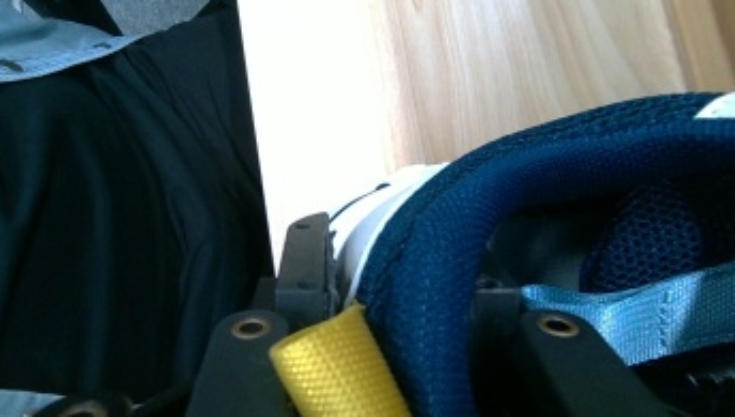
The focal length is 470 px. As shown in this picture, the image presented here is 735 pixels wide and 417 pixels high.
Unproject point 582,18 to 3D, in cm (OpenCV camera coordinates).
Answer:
(14.0, -12.5, 31.5)

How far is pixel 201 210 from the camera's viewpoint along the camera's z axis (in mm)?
339

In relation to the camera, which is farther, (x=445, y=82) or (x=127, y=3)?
(x=127, y=3)

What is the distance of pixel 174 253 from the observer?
335 millimetres

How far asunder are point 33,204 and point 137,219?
0.220 ft

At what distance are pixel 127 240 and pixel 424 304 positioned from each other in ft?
0.95

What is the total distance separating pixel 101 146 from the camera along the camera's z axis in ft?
1.02

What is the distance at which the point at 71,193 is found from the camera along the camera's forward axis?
285 mm

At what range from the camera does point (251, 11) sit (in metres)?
0.33

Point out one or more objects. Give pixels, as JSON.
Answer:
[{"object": "blue mesh", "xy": [526, 176]}]

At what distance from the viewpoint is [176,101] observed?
365 mm

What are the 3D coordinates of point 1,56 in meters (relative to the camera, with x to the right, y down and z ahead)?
(-0.245, -0.101, 0.294)

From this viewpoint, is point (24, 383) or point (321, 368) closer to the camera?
point (321, 368)

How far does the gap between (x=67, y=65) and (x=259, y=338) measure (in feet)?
1.15

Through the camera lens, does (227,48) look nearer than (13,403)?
No

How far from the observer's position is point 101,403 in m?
0.06

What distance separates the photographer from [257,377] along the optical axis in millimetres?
62
